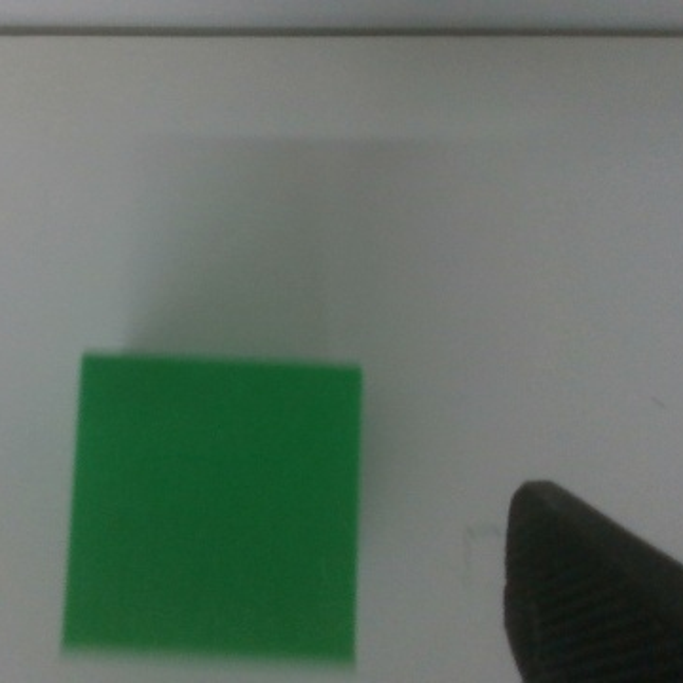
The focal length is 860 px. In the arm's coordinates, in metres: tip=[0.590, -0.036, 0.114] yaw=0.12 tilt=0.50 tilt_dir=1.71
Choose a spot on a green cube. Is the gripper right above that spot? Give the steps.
Green cube: at (215, 503)
Spot straight below the gripper: (257, 529)
Error right in the picture: about -0.007 m
Error up in the picture: about 0.005 m
Picture right, in the arm's axes = (cos(yaw), sin(yaw)) = (cos(0.12), sin(0.12)) = (0.993, 0.120)
Picture up, in the arm's axes = (-sin(yaw), cos(yaw)) = (-0.120, 0.993)
Move = error right * picture right + error up * picture up = -0.007 * (0.993, 0.120) + 0.005 * (-0.120, 0.993) = (-0.008, 0.004) m
New position = tip + move = (0.590, -0.036) + (-0.008, 0.004) = (0.582, -0.032) m
Length of the move = sqrt((-0.008)^2 + 0.004^2) = 0.009 m
Lined up (within 0.02 m)? 0.009 < 0.02, so yes
